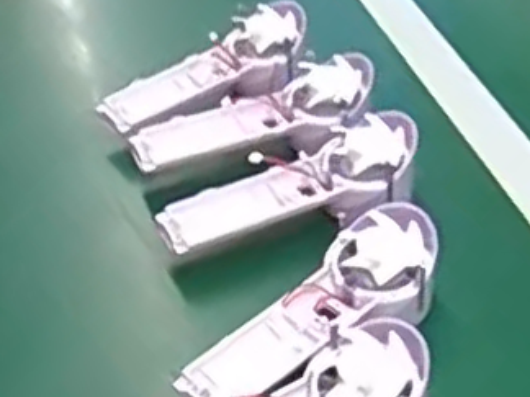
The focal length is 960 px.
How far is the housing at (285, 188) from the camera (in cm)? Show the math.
Edge pixels: (161, 237), (418, 140)
True span ~ 18.2 cm
Span in pixels = sqrt((418 - 161)**2 + (237 - 140)**2) = 275 px
Distance = focal length * true span / span in pixels = 960 * 18.2 / 275 = 63.5 cm
